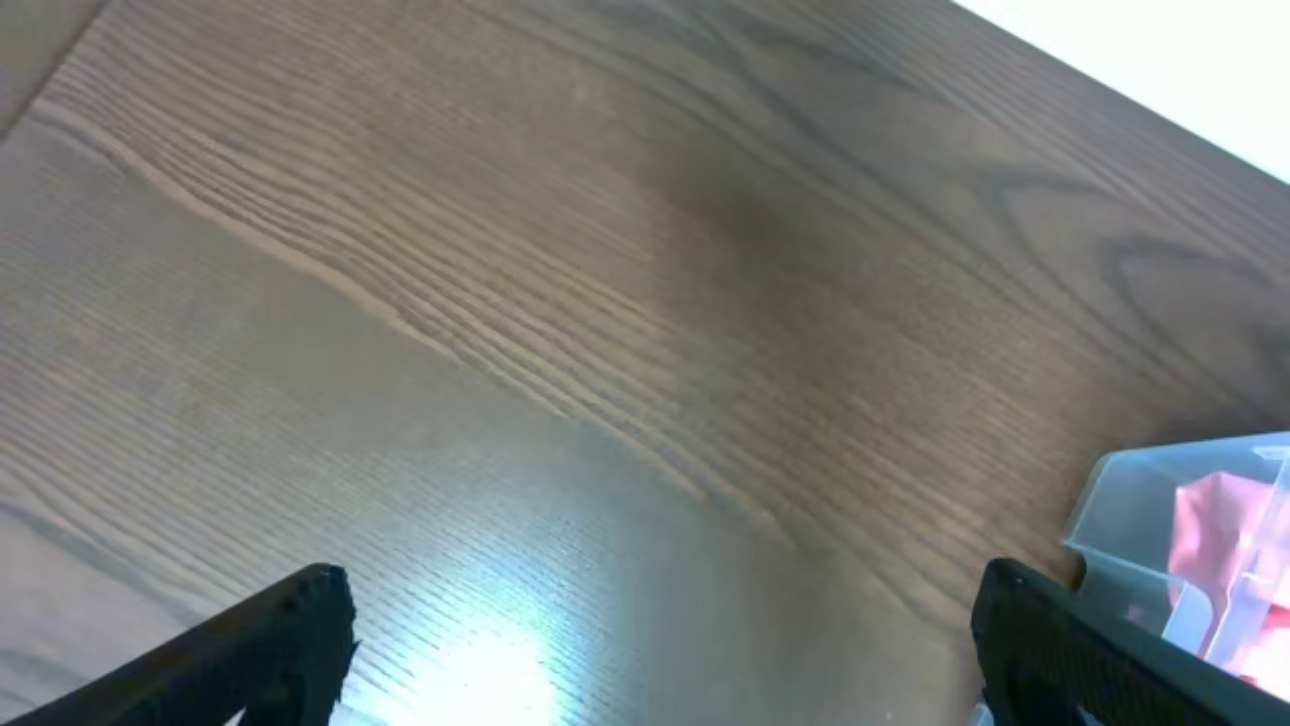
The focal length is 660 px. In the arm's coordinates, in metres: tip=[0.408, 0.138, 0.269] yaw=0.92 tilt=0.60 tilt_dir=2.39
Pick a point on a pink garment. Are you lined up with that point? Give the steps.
Pink garment: pixel (1220, 503)
Spot straight below the gripper: (610, 492)
Gap right in the picture ≈ 0.304 m
Gap up in the picture ≈ 0.000 m
Picture right, in the arm's axes = (cos(yaw), sin(yaw)) = (cos(0.92), sin(0.92)) = (0.606, 0.796)
Picture up, in the arm's axes = (-sin(yaw), cos(yaw)) = (-0.796, 0.606)
Move = gap right × picture right + gap up × picture up = 0.304 × (0.606, 0.796) + 0.000 × (-0.796, 0.606) = (0.184, 0.242) m
Goal = tip + move = (0.408, 0.138) + (0.184, 0.242) = (0.592, 0.380) m
Distance to move = √(0.184² + 0.242²) = 0.304 m
Lined up (within 0.02 m)? 0.304 ≥ 0.02, so no
